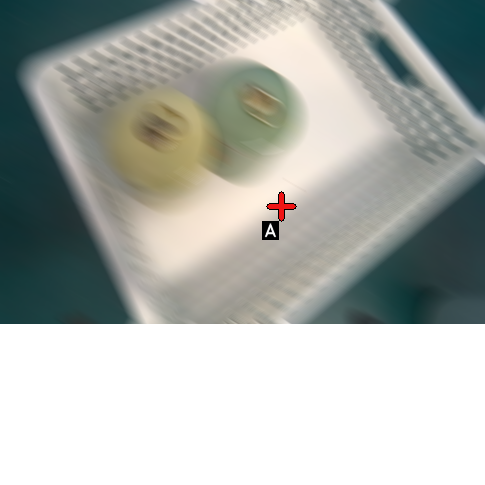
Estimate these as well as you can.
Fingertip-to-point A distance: 20.0cm.
